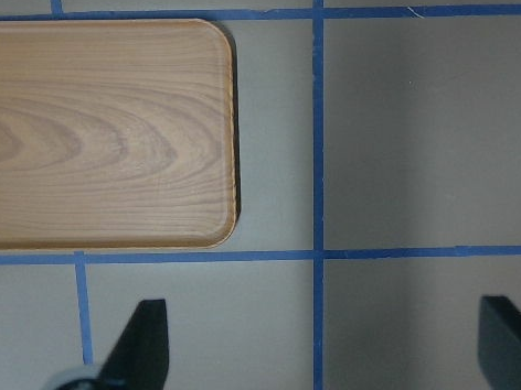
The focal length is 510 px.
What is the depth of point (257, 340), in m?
0.537
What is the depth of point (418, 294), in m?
0.530
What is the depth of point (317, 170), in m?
0.505
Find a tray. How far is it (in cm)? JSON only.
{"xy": [76, 133], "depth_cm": 49.4}
